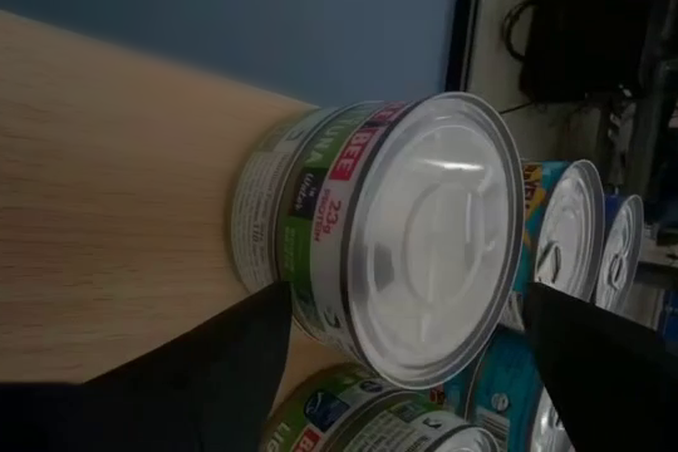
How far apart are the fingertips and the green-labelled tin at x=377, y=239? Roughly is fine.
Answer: 2 centimeters
